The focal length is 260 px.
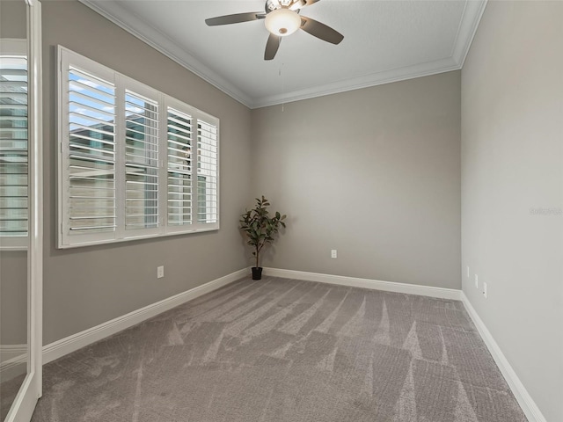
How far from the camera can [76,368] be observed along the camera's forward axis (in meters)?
1.82

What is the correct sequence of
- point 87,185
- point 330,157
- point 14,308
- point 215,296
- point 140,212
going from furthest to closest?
1. point 330,157
2. point 215,296
3. point 140,212
4. point 87,185
5. point 14,308

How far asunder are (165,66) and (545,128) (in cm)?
323

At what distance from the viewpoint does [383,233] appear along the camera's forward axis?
3570 mm

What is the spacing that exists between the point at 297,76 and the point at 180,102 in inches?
63.2

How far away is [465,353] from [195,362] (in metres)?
2.04

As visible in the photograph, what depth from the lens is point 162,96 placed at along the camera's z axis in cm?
278

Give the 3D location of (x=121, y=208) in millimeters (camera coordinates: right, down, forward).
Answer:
(-1442, -20, 2379)

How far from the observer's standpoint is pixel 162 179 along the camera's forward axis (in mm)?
2789

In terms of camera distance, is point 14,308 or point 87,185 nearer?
point 14,308

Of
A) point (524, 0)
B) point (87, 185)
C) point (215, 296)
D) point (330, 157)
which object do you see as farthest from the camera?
point (330, 157)

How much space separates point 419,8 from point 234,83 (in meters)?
2.38

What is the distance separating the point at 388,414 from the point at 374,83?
3.64 m

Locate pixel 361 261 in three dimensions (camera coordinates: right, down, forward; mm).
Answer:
(1117, 710, 3695)

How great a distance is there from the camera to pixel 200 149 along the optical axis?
3.32 m

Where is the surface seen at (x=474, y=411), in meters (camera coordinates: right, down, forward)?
(1.07, 1.11, 1.46)

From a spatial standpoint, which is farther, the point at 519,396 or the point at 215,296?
the point at 215,296

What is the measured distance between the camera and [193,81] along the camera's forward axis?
3.25m

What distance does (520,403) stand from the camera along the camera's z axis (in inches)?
58.9

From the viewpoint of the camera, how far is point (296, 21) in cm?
194

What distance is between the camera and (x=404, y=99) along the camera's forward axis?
3447 mm

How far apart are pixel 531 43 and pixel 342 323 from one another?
2.44 metres

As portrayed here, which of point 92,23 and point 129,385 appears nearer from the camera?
point 129,385
